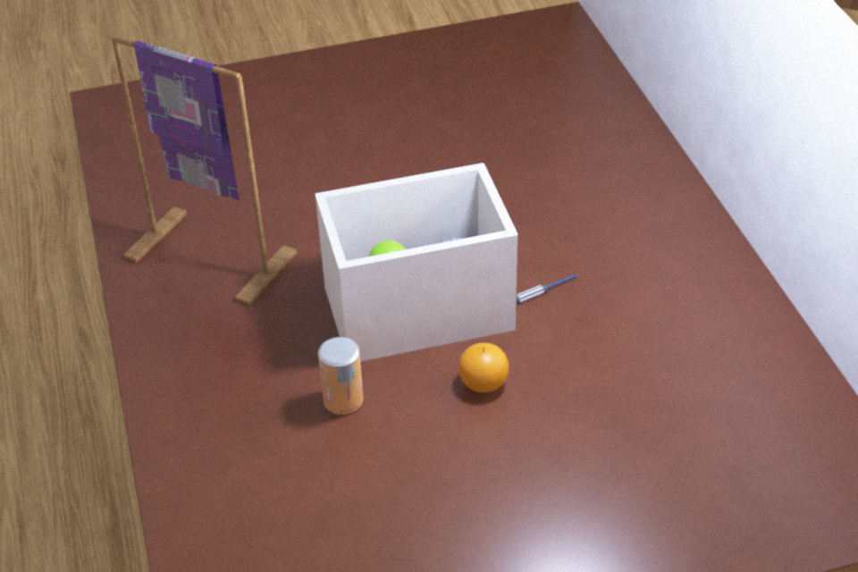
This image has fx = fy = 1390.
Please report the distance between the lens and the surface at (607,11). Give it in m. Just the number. 3.06
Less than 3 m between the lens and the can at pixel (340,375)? Yes.
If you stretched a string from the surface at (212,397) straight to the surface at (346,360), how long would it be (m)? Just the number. 0.27
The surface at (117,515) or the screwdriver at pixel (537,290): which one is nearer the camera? screwdriver at pixel (537,290)
